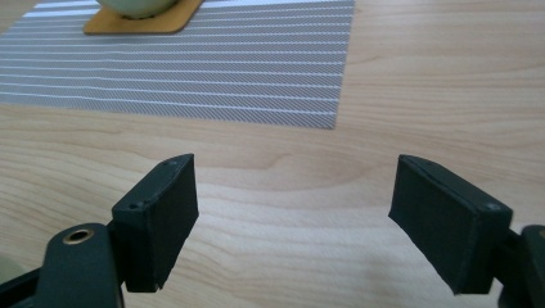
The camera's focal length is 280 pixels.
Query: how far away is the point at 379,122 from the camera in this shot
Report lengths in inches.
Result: Around 6.9 inches.
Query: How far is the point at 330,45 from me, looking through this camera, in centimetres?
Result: It's roughly 22.5 centimetres from the lens.
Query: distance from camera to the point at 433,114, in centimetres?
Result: Depth: 17.1 centimetres.
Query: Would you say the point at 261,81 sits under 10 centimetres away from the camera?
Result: no
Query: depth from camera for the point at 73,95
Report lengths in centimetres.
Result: Its depth is about 25.7 centimetres.
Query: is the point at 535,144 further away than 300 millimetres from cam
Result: no
